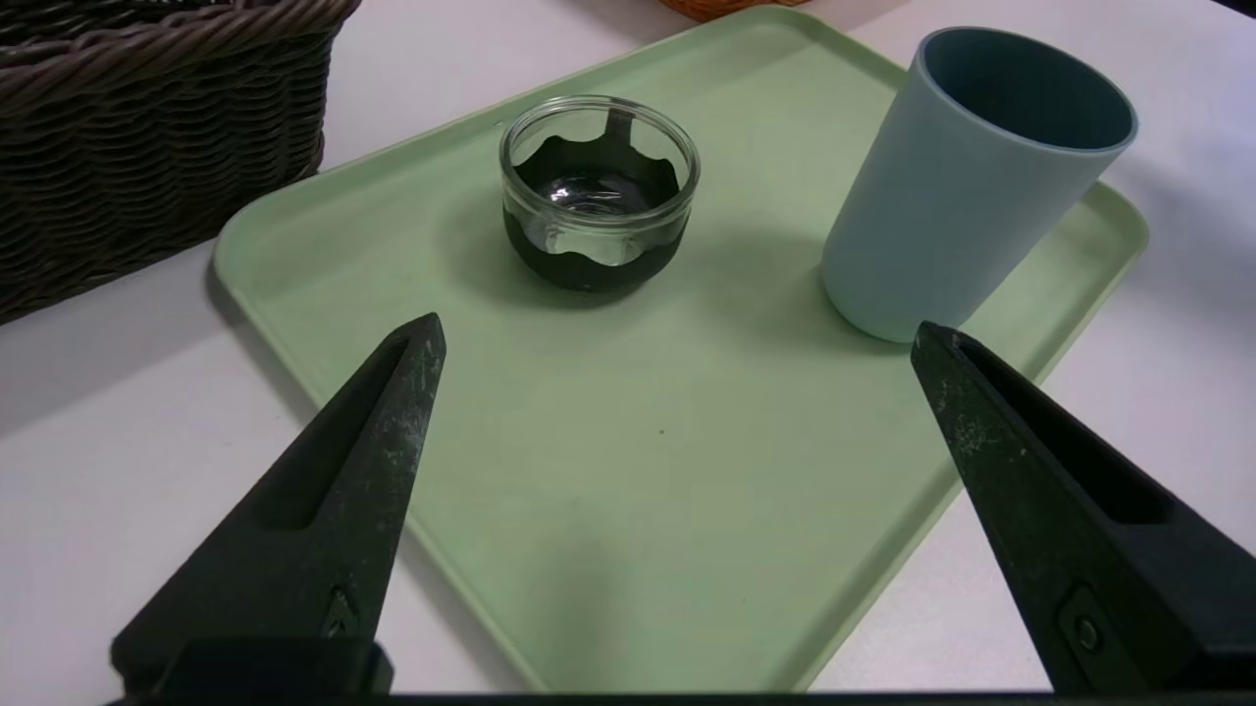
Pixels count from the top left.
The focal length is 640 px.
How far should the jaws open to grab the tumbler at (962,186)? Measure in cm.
I'd say 6.5 centimetres.
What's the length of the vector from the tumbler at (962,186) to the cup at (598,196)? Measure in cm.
About 14.3 centimetres apart.
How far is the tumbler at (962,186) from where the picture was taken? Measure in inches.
Its depth is about 7.9 inches.
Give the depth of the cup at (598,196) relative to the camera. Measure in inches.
The cup at (598,196) sits about 10.9 inches away.
